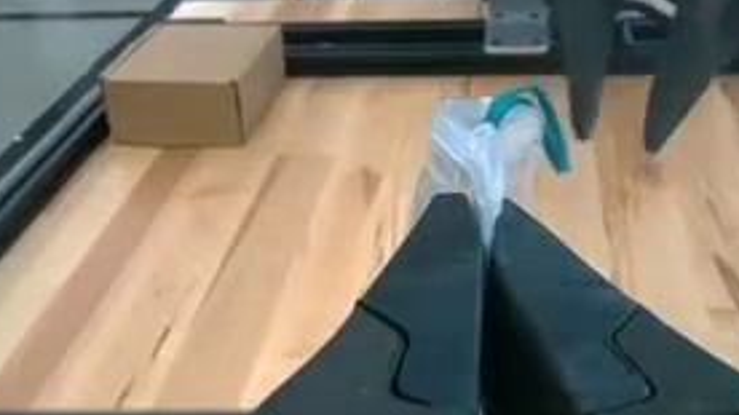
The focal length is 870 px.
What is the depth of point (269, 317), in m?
0.458
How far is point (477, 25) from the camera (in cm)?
73.5
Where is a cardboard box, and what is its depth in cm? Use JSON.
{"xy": [194, 84], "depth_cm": 61.0}
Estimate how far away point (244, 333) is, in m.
0.447
